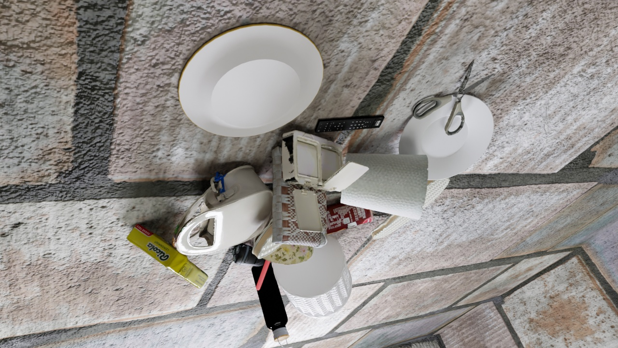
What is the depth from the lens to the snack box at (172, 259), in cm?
94.4
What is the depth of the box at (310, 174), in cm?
79.6
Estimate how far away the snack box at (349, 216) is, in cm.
108.7
